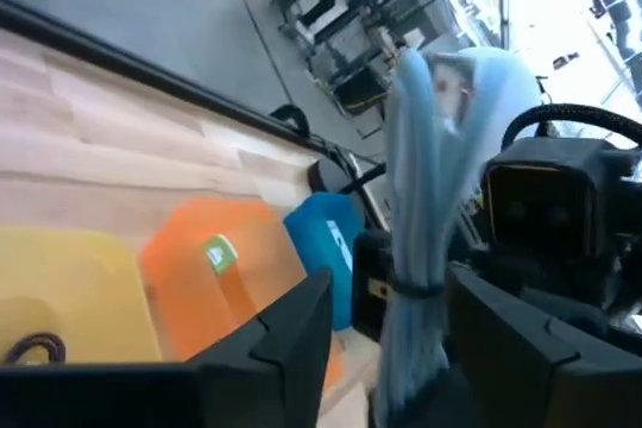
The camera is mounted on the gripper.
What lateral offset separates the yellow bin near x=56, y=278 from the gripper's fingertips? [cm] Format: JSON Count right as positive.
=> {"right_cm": -18.4}
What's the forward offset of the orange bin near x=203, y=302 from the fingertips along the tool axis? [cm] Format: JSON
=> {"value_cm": 17.5}
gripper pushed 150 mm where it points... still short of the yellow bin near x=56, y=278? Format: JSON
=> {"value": false}
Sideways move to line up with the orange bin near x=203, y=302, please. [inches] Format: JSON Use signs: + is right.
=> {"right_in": -5.3}
